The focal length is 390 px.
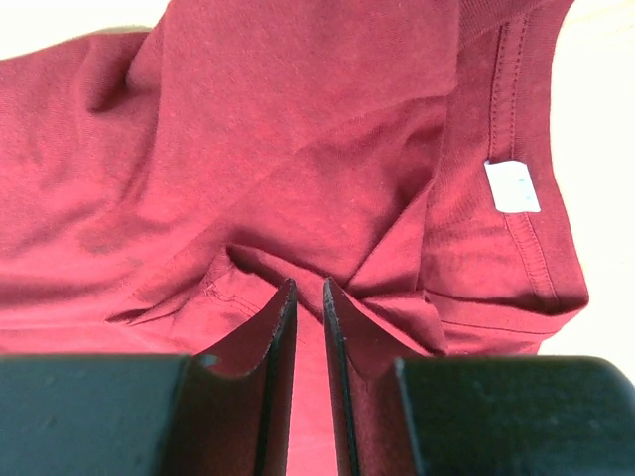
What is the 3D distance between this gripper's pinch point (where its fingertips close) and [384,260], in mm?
54

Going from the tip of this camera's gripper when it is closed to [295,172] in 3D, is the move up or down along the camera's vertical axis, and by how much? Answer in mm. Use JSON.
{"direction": "up", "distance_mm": 48}

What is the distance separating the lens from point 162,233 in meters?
0.18

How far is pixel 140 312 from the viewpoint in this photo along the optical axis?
0.22 metres

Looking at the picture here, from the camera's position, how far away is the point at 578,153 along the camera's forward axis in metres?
0.17

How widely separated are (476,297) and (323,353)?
97 millimetres

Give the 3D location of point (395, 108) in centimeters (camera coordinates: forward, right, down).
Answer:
(15.7, 3.4, -5.2)

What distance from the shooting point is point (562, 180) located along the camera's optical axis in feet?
0.60

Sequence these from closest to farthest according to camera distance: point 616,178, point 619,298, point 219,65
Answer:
point 219,65
point 616,178
point 619,298

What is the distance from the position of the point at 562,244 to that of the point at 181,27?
0.20m

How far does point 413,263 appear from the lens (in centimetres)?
19.1

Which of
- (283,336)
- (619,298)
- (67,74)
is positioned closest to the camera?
(283,336)

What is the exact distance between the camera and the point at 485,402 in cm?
3.2

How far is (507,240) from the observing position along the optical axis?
19.5cm

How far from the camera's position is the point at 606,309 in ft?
0.74

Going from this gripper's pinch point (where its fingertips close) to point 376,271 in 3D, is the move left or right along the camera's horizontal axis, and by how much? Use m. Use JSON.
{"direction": "right", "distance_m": 0.033}

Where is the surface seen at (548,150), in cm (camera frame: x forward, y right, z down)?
(16.9, 10.4, -3.8)

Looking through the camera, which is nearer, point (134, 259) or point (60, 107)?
point (60, 107)

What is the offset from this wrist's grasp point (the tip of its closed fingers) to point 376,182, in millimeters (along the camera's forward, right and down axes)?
(24, 30, -44)

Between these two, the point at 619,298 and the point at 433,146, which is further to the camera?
the point at 619,298

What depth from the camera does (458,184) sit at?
0.18m

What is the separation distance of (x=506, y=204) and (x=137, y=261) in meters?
0.18

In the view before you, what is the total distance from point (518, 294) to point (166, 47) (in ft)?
0.69

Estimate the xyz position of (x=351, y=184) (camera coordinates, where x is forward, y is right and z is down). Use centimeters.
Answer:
(17.3, 1.7, -2.3)

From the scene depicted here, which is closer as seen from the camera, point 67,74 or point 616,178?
point 67,74

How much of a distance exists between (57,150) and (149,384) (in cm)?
18.1
